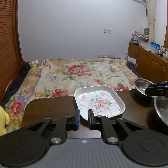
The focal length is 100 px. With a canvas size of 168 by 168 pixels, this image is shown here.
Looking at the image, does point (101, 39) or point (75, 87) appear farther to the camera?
point (101, 39)

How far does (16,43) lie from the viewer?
0.837 metres

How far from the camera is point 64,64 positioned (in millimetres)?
1225

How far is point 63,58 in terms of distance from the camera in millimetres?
2018

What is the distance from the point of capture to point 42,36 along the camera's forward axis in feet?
5.433

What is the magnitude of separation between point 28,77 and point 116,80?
2.920ft

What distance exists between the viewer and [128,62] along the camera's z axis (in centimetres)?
132.7

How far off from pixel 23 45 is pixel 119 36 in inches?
83.57

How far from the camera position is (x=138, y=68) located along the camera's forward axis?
1789 millimetres

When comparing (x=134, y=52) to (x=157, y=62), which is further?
(x=134, y=52)

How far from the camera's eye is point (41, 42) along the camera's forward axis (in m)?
1.720

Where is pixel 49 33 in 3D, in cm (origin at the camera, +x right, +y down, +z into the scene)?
(-67.7, -101.9, 165.4)

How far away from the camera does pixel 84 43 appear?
191.1cm

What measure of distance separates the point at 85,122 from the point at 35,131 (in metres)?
0.212

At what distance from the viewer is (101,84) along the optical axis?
90.0 cm

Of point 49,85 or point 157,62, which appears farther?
point 157,62

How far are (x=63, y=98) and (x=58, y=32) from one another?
1.779 metres

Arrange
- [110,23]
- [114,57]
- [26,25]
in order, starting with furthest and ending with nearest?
[114,57] → [110,23] → [26,25]

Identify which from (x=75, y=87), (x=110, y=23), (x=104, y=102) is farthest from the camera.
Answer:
(x=110, y=23)

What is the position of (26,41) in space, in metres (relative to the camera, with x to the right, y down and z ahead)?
(-1.207, -0.915, 1.624)

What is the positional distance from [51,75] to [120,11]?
77.39 inches

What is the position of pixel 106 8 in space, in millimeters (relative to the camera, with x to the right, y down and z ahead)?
(454, -1580, 1504)

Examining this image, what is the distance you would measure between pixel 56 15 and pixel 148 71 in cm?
204.8
